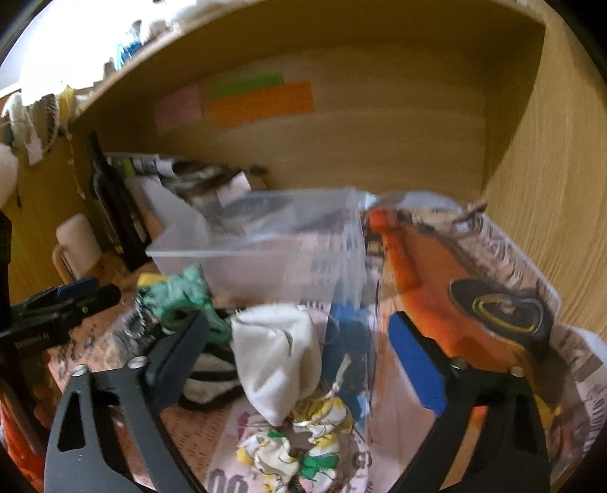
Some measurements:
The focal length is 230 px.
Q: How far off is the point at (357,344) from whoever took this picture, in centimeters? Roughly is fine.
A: around 20 cm
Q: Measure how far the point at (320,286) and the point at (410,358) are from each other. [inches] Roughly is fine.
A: around 6 in
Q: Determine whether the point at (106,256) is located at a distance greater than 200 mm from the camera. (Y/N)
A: Y
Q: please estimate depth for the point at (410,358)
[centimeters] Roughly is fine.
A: around 8 cm
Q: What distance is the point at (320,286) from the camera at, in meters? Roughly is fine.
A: around 0.24 m
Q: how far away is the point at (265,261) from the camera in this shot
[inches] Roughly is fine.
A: around 9 in
